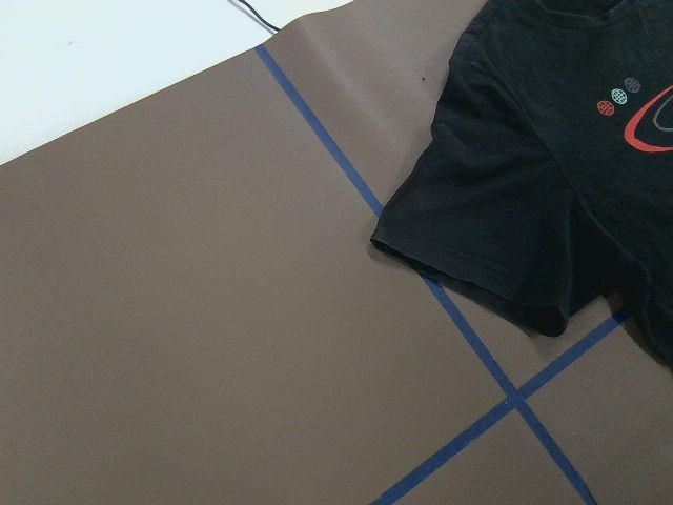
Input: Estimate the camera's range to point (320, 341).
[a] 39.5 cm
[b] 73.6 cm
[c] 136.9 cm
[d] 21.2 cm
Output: a
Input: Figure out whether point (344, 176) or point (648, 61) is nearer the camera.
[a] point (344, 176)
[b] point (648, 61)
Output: a
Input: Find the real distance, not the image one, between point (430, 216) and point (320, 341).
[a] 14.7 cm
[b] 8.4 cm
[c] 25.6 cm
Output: a
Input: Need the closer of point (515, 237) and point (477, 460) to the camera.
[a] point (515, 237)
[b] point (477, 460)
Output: b
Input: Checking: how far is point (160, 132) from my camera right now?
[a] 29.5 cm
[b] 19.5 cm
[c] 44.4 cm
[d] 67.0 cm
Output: c
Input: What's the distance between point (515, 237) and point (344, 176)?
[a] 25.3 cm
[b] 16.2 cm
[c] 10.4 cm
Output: b
